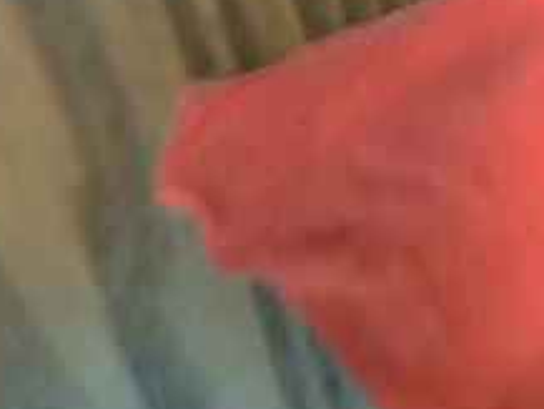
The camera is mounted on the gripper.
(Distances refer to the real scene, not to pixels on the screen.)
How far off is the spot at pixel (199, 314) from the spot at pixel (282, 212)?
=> 2.6 centimetres.
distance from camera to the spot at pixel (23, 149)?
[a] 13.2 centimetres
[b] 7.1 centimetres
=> a
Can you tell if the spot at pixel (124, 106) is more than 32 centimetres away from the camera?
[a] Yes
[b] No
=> b
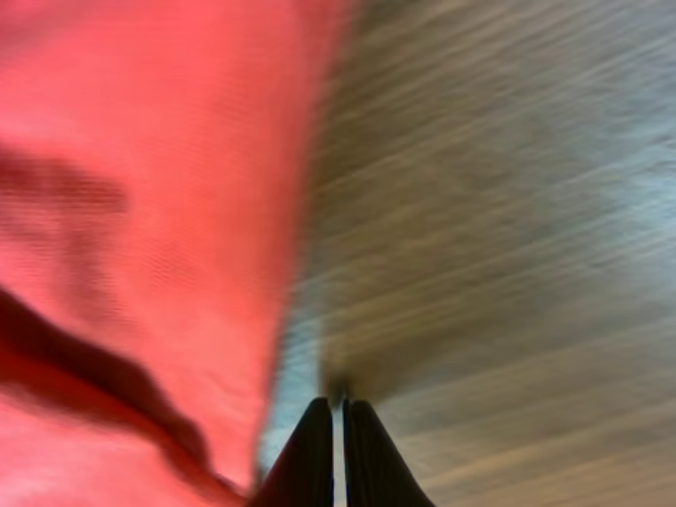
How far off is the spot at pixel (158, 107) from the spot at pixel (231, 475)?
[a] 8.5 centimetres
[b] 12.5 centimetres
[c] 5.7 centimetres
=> a
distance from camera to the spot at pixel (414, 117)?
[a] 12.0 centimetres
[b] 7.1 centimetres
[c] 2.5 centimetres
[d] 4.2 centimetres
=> b
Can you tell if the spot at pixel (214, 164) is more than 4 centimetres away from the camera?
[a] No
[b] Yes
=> b
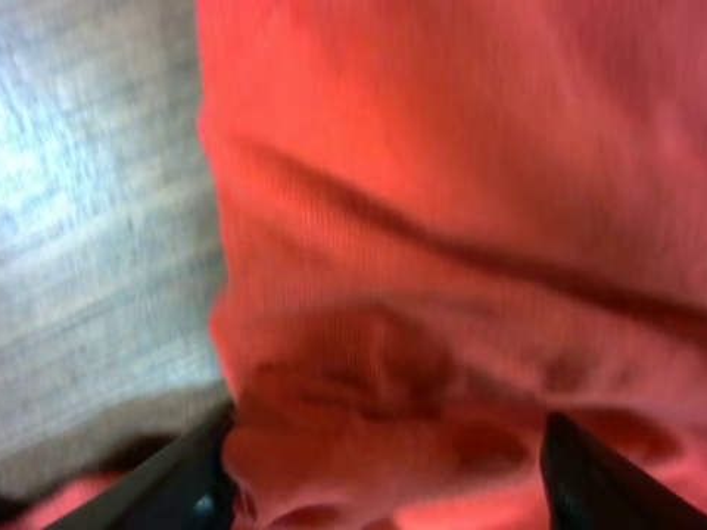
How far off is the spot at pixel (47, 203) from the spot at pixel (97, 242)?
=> 1.0 centimetres.
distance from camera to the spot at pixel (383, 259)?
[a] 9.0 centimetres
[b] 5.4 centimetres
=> a
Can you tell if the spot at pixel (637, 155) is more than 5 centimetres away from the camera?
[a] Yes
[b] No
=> a
